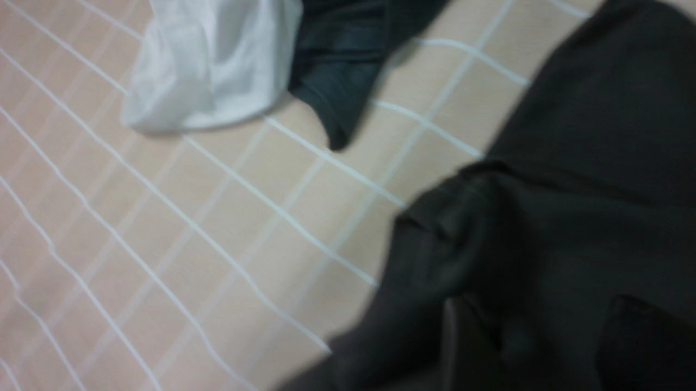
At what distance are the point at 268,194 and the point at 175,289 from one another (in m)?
0.078

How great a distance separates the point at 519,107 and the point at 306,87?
0.114m

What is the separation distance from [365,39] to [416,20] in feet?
0.094

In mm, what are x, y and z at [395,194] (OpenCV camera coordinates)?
(18, -5, 241)

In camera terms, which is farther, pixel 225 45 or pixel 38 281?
pixel 38 281

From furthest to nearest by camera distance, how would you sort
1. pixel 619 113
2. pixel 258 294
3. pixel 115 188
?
pixel 115 188 > pixel 258 294 > pixel 619 113

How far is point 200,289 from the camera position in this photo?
0.276 m

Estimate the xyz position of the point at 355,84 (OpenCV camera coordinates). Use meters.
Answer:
(-0.001, -0.065, 0.267)

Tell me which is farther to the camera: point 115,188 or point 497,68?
point 115,188

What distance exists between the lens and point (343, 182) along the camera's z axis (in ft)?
0.837

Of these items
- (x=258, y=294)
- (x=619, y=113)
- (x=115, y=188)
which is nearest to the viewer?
(x=619, y=113)

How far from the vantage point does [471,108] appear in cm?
23.6

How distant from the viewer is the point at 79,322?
0.308 meters

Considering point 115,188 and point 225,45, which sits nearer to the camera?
point 225,45

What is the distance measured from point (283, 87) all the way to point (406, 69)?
2.91 inches

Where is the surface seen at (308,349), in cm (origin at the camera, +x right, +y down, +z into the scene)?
(-2.4, 7.1, 23.9)

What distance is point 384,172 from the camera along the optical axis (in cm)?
24.7

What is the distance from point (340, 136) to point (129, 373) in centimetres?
18.0

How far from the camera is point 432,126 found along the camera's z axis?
0.795ft

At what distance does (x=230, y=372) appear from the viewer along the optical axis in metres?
0.254

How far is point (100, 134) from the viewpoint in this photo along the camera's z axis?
13.85 inches

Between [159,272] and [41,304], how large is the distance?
103 mm

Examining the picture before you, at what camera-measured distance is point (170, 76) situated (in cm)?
30.0
